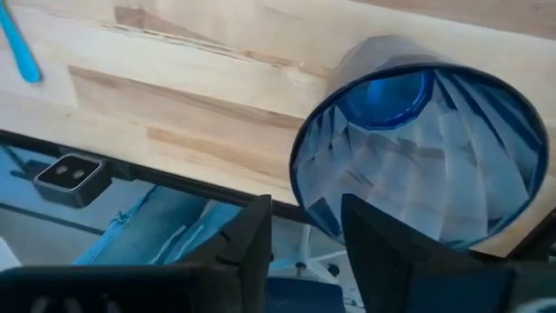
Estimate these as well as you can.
(1) Let me know the depth of the teal handle at (x=28, y=66).
[a] 5.8 in
[b] 9.9 in
Solution: [b] 9.9 in
(2) Need to align with the teal handle at (x=28, y=66): what's my horizontal and vertical correction?
[a] right 9.5 in, then up 1.7 in
[b] left 9.5 in, then up 1.7 in
[c] right 9.5 in, then down 1.7 in
[d] left 9.5 in, then down 1.7 in
Solution: [b] left 9.5 in, then up 1.7 in
